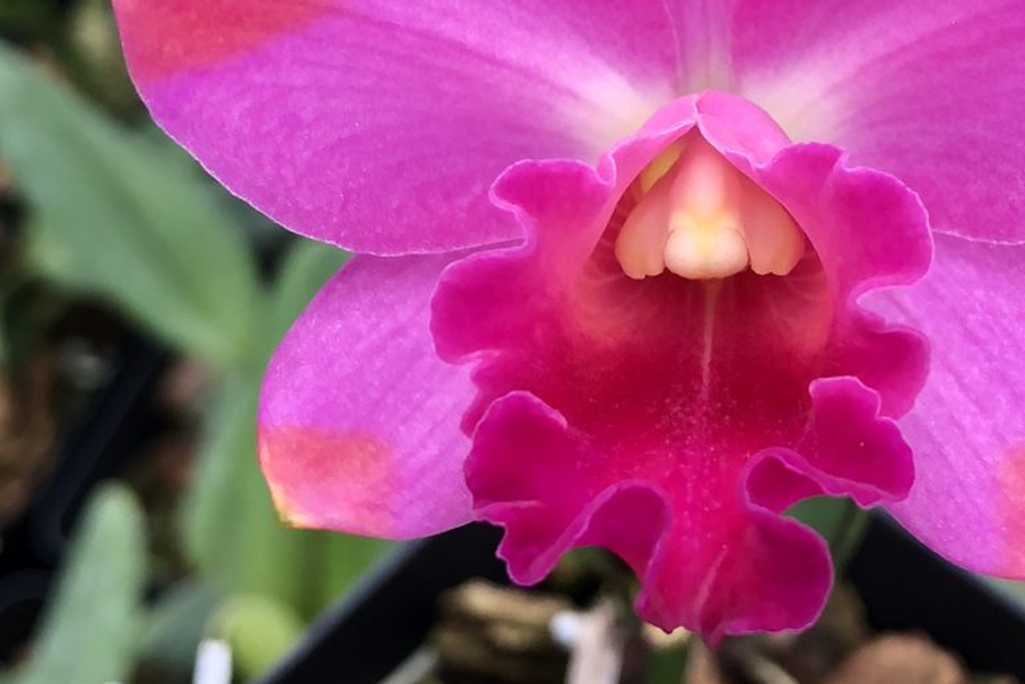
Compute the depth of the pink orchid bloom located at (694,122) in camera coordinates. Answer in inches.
7.8 inches.

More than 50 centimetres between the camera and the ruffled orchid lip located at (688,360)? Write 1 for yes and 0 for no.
0

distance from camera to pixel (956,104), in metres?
0.199 metres.

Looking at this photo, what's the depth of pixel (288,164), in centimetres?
19.7 centimetres.

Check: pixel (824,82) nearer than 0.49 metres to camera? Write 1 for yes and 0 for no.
1

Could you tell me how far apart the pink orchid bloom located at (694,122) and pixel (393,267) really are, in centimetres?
2.5 centimetres.

